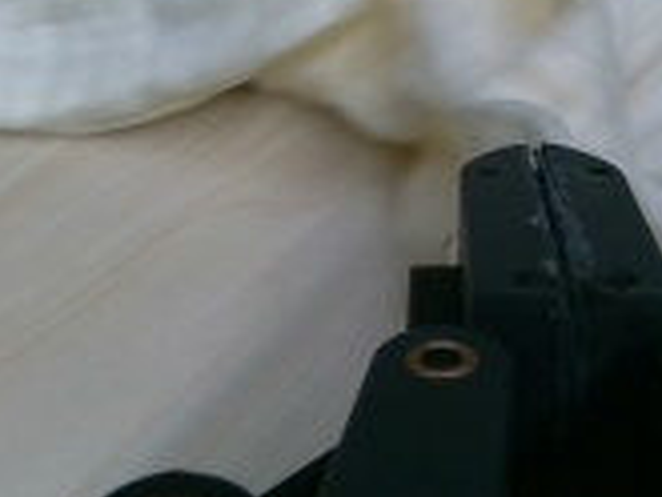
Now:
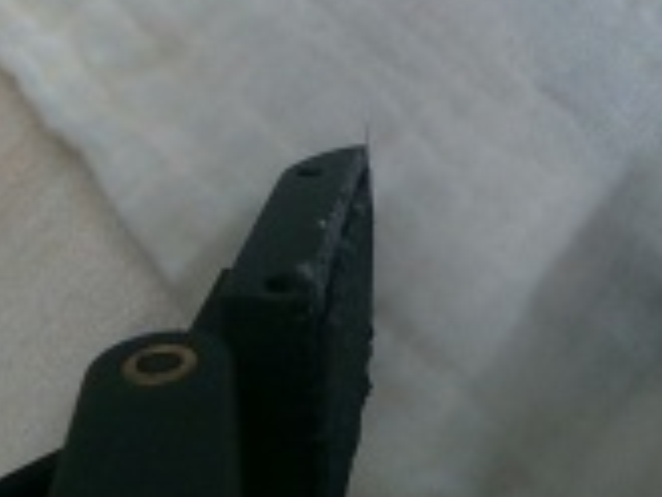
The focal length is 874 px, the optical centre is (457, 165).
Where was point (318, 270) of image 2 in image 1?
on the gripper
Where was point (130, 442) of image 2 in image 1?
on the gripper
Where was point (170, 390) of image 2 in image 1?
on the gripper
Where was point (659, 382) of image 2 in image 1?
out of view
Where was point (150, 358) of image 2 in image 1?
on the gripper
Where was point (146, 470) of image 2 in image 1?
on the gripper
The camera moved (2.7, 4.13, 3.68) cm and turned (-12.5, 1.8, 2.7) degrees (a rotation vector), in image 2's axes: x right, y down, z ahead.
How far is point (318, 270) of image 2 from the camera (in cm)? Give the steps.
In image 1: it moves with the camera, so can't triangulate
Depth ≈ 7.3 cm
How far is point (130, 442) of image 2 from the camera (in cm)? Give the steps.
In image 1: it moves with the camera, so can't triangulate
Depth ≈ 5.8 cm
